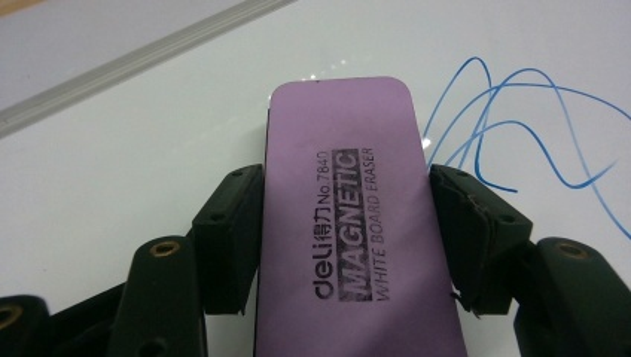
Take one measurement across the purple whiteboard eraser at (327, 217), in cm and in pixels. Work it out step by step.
True size: about 4.4 cm
Edges: (264, 217), (435, 217)
Size in the image = 435 - 264 = 171 px
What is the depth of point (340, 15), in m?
0.18
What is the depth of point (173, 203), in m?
0.13
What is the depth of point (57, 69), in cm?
18.7
